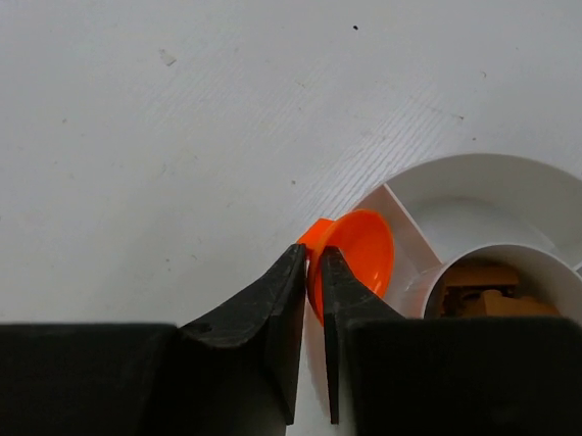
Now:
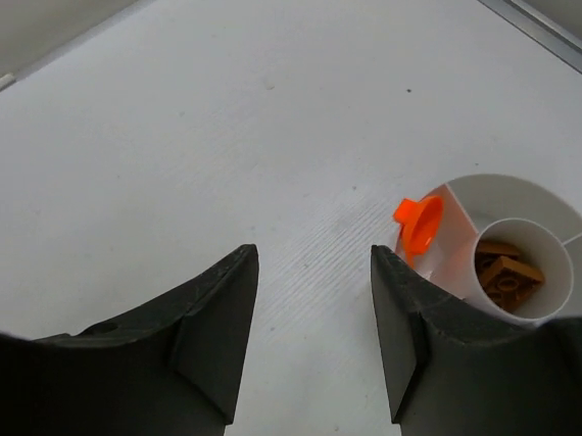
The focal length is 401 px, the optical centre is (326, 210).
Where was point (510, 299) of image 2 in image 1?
hidden
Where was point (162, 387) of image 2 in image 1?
on the gripper
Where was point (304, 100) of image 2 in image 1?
[220, 69]
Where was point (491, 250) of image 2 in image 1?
[471, 282]
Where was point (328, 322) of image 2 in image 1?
hidden
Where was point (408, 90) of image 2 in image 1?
[357, 24]
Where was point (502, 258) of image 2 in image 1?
[486, 296]
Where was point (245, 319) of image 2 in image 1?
on the gripper
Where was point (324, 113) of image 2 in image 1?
[247, 83]
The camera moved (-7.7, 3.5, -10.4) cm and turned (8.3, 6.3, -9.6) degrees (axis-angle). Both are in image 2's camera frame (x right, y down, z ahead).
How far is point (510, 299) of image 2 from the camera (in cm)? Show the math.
In image 1: hidden, so can't triangulate
Estimated depth ≈ 27.9 cm
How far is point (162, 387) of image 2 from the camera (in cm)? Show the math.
In image 1: it moves with the camera, so can't triangulate
Estimated depth ≈ 6.8 cm
